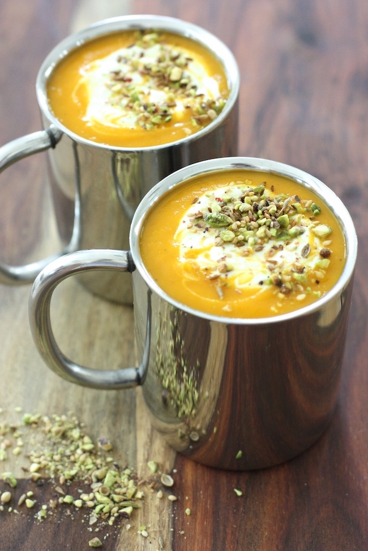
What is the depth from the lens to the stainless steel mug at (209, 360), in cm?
49.8
